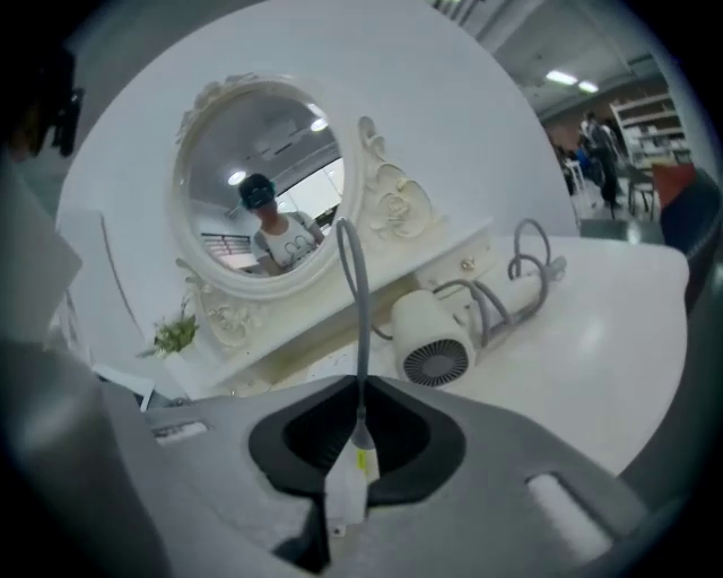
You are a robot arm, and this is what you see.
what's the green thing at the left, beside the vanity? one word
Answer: Plant
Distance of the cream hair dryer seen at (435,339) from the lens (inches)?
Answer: Relative to the camera, the cream hair dryer seen at (435,339) sits at a depth of 5.0 inches.
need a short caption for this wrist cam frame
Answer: White vanity table seen from a gripper
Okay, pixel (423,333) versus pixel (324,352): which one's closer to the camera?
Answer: Comparing pixel (423,333) and pixel (324,352), the smaller distance from the camera belongs to pixel (423,333).
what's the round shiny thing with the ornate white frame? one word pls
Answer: Mirror
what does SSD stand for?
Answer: Solid-state drive
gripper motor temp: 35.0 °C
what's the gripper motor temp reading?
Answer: The gripper motor temperature is 35.0 °C.
